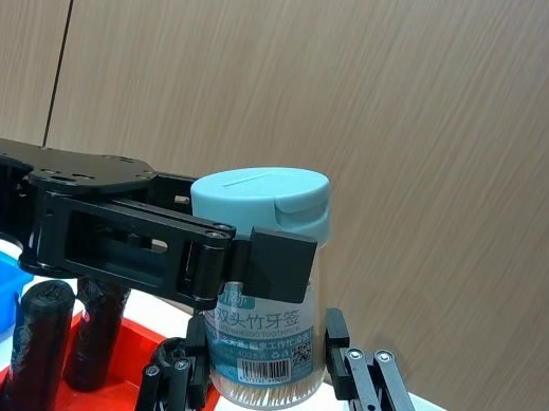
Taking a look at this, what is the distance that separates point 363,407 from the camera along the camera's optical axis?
0.122 meters

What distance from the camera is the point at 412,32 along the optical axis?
1.574 ft

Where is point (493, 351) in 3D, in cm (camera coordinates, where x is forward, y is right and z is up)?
(54.2, 27.8, -18.6)

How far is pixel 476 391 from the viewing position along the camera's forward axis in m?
0.560

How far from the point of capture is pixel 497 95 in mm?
474

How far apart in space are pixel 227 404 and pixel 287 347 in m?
0.422

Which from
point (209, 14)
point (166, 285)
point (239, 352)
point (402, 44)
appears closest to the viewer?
point (166, 285)

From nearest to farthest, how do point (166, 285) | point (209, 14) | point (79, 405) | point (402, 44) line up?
point (166, 285)
point (79, 405)
point (402, 44)
point (209, 14)

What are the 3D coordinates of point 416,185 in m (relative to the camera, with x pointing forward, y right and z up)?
(0.518, 0.173, 0.025)

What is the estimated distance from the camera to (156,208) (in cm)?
11.1

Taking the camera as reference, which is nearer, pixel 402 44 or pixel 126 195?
pixel 126 195

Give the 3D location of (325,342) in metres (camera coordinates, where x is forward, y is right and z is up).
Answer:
(0.148, 0.018, -0.048)

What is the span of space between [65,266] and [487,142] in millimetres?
495

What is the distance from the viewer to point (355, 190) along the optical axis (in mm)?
537

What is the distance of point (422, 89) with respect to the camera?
49.1cm

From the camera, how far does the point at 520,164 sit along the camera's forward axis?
0.485 m

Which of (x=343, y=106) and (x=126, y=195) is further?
(x=343, y=106)

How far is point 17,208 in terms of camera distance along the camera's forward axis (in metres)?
0.121

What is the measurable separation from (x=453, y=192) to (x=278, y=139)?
0.734 ft

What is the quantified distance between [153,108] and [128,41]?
0.097 metres

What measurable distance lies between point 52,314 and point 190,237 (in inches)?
10.00

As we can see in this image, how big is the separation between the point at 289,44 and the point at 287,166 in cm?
15.3

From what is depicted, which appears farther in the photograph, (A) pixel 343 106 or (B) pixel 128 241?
(A) pixel 343 106
